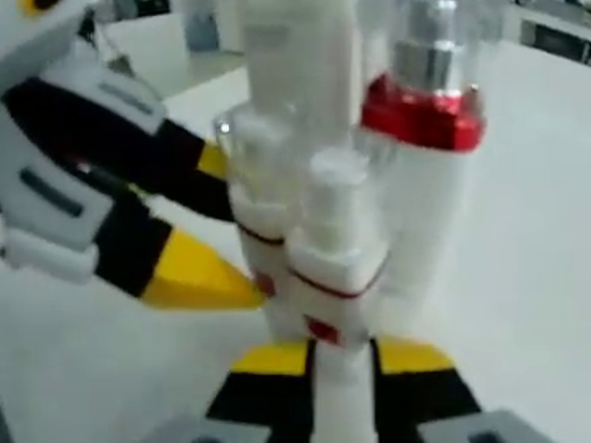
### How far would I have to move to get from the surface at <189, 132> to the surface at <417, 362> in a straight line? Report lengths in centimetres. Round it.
12cm

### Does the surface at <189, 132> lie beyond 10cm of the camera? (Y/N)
Y

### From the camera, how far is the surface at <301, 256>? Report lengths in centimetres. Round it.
10cm

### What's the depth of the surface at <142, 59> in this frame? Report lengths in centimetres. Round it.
169cm

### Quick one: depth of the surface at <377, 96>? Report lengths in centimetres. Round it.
9cm

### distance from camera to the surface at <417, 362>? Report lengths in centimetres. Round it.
8cm

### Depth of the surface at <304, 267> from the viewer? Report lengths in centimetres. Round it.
10cm

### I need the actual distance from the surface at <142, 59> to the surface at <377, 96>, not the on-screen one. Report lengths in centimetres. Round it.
209cm

